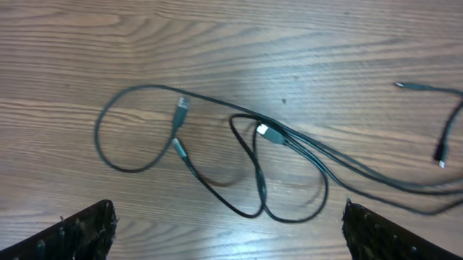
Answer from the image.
Work out how far the gripper fingertips are from the small connector @ (269, 133). Roughly is fine. Write numbers in words. twenty-three centimetres
